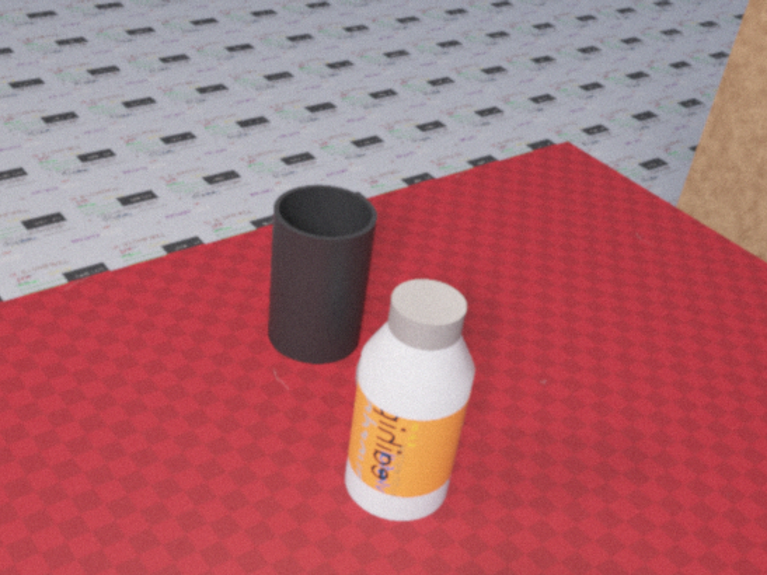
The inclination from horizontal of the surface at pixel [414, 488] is 90°.
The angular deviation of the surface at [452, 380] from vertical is 28°.
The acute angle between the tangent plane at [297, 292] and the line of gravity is 1°.
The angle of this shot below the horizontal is 35°.
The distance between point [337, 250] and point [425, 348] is 0.102 m.
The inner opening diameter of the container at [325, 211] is 0.046 m.
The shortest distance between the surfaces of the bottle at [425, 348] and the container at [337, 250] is 0.062 m.
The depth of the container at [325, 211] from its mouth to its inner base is 0.076 m.
